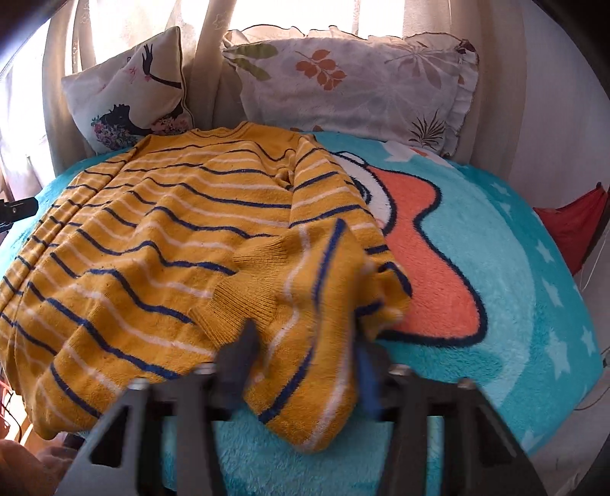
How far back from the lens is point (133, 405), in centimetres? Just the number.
4.8

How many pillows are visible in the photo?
Two pillows

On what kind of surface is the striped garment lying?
The garment is lying on a soft turquoise blanket decorated with pale stars.

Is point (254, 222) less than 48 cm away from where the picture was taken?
Yes

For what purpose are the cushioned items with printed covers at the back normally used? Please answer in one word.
Resting

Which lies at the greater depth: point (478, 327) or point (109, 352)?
point (478, 327)

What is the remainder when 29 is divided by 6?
The remainder when 29 is divided by 6 is 5.

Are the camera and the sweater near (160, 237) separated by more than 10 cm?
Yes

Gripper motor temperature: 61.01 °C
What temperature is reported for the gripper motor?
61.01 °C

